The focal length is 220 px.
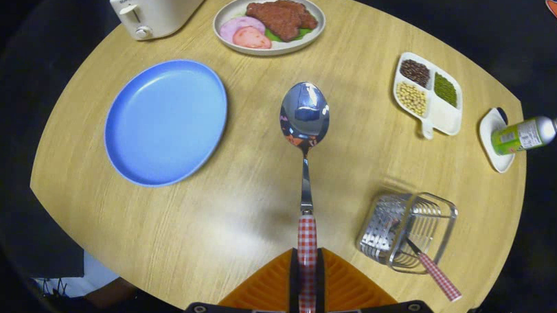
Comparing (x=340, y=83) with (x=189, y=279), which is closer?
(x=189, y=279)

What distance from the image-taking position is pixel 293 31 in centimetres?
32.9

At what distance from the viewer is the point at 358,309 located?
0.199 feet

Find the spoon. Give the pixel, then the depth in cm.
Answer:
(304, 130), 17.8 cm

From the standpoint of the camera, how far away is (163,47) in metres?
0.352

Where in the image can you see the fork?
(433, 272)

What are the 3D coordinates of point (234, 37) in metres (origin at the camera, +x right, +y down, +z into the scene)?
(-0.083, -0.234, 0.334)

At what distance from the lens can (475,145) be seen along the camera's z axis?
0.976ft

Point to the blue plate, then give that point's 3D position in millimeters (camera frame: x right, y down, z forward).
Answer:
(165, 121), at (-171, -59, 305)

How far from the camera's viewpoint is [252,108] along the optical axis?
1.052 feet

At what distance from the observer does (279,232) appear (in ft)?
0.934

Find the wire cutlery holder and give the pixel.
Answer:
(408, 230)

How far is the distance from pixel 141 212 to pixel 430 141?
47.0 cm

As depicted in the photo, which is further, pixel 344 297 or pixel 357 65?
pixel 357 65

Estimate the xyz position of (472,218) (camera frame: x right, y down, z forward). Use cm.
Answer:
(34.3, 12.9, 27.6)

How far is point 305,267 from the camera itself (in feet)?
0.381

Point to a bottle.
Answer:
(525, 134)

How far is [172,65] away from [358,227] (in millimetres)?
403

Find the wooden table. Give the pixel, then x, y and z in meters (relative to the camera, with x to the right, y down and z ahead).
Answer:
(248, 220), at (-0.042, 0.097, 0.288)

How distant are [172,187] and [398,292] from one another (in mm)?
398

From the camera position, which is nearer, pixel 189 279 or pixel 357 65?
pixel 189 279

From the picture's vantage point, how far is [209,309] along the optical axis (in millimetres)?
64

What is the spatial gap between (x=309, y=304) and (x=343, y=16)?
531mm
